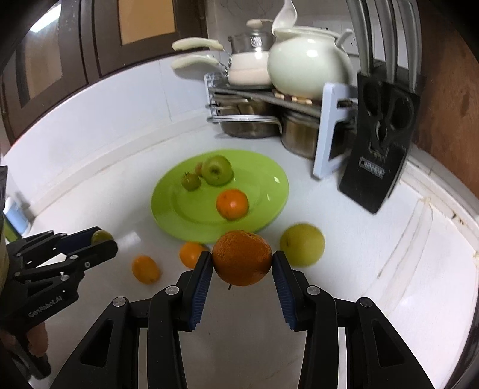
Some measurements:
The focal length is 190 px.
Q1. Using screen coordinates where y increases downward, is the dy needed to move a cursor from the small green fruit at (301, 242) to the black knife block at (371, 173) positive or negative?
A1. negative

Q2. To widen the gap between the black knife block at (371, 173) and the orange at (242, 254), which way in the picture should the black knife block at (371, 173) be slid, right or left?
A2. right

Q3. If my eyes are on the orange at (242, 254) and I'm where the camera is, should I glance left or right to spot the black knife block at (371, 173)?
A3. right

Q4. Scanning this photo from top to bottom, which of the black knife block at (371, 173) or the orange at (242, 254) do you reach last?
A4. the orange

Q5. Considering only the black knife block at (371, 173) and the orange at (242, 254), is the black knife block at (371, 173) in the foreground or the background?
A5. the background

